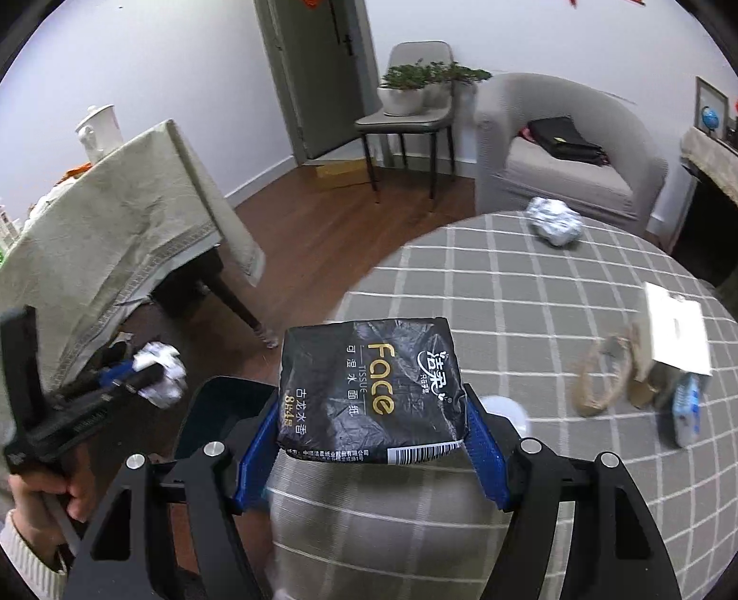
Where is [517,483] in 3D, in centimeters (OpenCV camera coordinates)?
(3.9, 4.8, 5.9)

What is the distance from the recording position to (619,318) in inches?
7.05

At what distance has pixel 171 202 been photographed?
446 millimetres

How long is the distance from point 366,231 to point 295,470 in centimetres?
120.1

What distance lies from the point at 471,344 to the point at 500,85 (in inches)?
46.47

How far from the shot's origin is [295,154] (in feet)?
7.037

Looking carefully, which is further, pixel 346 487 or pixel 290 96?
pixel 290 96

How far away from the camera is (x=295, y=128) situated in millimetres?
2010

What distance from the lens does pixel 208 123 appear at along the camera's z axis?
4.673 feet

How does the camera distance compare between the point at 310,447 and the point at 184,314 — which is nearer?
the point at 310,447

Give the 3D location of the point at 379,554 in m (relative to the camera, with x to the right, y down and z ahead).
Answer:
(0.005, 0.131, 0.109)

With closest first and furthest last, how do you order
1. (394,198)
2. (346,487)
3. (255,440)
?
(255,440) → (346,487) → (394,198)

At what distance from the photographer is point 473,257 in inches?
10.02

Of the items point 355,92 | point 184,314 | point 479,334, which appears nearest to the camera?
point 479,334

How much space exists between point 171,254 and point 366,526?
583mm

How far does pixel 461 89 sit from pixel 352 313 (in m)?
1.547

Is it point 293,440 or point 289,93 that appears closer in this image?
point 293,440

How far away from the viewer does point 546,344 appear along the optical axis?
18.1cm

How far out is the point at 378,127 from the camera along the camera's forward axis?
3.744ft

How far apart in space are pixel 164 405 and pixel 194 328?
98.7 cm

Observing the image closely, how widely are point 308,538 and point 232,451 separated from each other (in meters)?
0.095

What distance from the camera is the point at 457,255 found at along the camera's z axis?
0.851 feet

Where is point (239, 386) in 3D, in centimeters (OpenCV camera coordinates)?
(-25.4, 16.6, 51.3)
